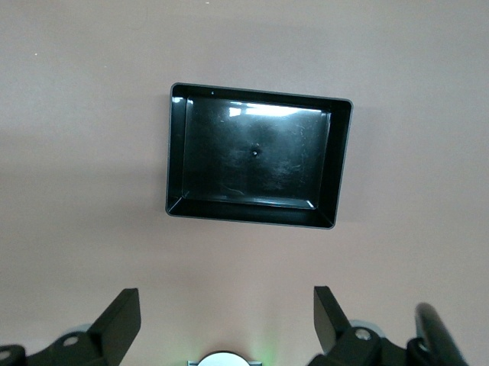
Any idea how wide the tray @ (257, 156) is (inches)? About 13.2 inches.
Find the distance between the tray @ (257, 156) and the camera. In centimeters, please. About 63.8 centimeters.
